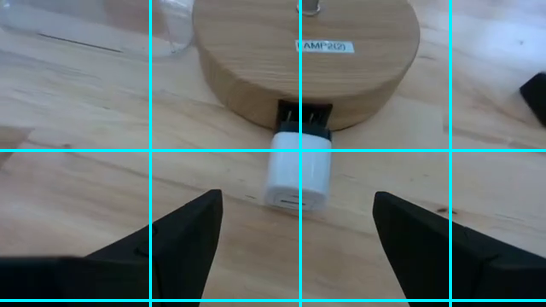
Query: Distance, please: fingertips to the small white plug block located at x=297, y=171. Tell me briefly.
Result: 20 mm in a straight line.
